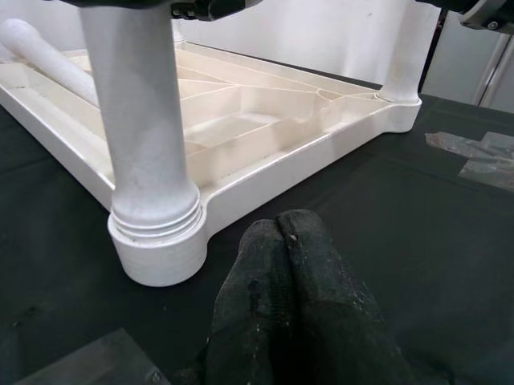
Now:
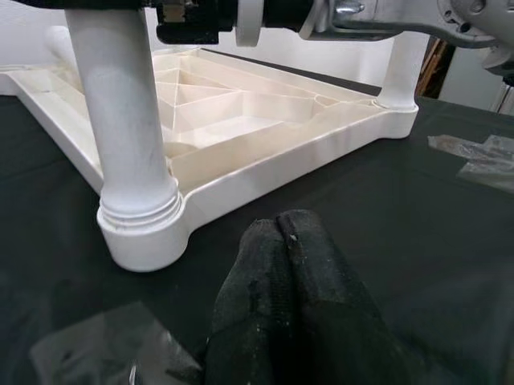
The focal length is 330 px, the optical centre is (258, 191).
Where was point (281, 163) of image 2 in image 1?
[295, 161]
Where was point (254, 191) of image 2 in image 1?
[269, 192]
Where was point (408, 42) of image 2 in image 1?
[413, 34]
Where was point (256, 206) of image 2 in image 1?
[271, 208]
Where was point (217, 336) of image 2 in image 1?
on the gripper
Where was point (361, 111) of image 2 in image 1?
[366, 105]
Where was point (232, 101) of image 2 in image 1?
[231, 96]
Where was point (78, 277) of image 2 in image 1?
[88, 296]
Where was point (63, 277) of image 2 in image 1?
[70, 296]
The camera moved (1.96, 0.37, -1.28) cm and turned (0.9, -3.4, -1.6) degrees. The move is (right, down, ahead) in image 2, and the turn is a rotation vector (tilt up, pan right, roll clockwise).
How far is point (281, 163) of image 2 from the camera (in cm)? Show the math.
Same point in image 1: (295, 161)
Lens distortion: small
With the camera's turn undone = (295, 161) rotated by (-0.9, 3.4, 1.6) degrees = (316, 167)
Parallax in x = 316 − 281 = 35 px
Pixels from centre = 316 − 258 = 58 px
Depth = (focal length × move right − pixels from centre × move ahead) ÷ parallax = (330 × 1.96 − 58 × (-1.28)) ÷ 35 = (646.8 − (-74.24)) ÷ 35 = 721.04 ÷ 35 = 20.6 cm
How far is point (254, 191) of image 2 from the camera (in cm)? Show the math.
Same point in image 1: (269, 192)
Lens distortion: small
With the camera's turn undone = (269, 192) rotated by (-0.9, 3.4, 1.6) degrees = (289, 198)
Parallax in x = 289 − 254 = 35 px
Pixels from centre = 289 − 258 = 31 px
Depth = (focal length × move right − pixels from centre × move ahead) ÷ parallax = (330 × 1.96 − 31 × (-1.28)) ÷ 35 = (646.8 − (-39.68)) ÷ 35 = 686.48 ÷ 35 = 19.6 cm
